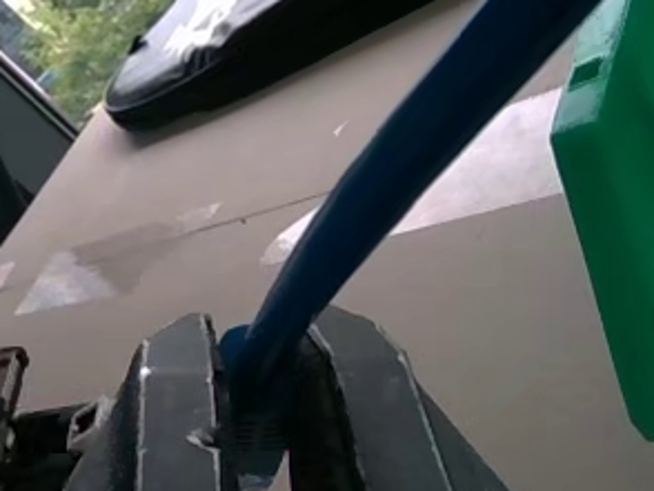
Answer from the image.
Operator: Is the spot at (405, 372) farther from the camera than the spot at (552, 134)?
(A) No
(B) Yes
Robot: A
Operator: Measure how far the spot at (268, 309) and the spot at (272, 221) are from each other.
(A) 17.7 cm
(B) 35.8 cm
Robot: B
Operator: If you stretched a string from the spot at (132, 461) straight to the spot at (228, 247), how long would it be?
(A) 37.8 cm
(B) 75.6 cm
(C) 53.5 cm
Robot: A
